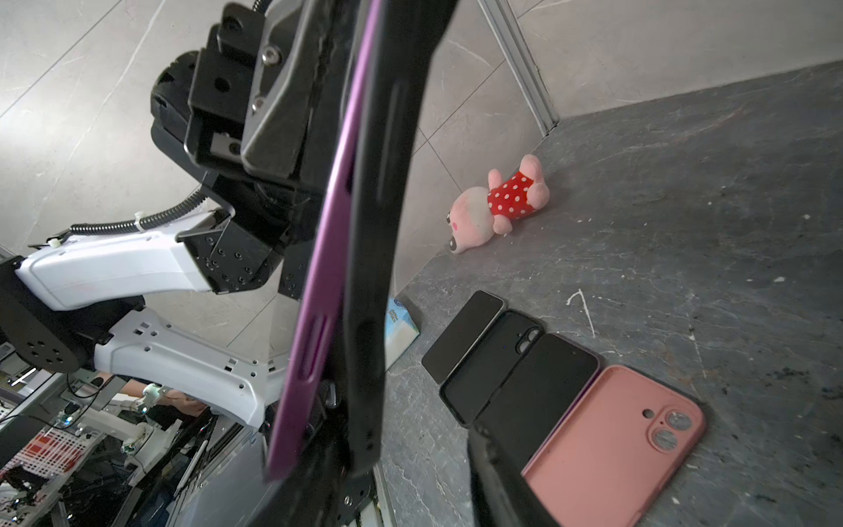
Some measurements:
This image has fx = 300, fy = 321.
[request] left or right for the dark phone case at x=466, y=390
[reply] right
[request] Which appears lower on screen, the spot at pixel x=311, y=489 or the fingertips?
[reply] the spot at pixel x=311, y=489
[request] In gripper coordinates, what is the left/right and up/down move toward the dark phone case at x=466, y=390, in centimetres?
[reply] right: 7.5, down: 21.4
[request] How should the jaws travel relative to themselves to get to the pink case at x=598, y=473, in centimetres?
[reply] right: 15.6, down: 16.2, forward: 8.3
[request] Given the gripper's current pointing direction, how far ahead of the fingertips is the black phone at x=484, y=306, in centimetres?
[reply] 31.4
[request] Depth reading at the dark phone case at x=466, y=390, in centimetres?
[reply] 37.5
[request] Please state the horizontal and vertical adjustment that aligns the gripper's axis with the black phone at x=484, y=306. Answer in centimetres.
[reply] right: 11.6, down: 16.7
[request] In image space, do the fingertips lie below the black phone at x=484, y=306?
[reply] yes
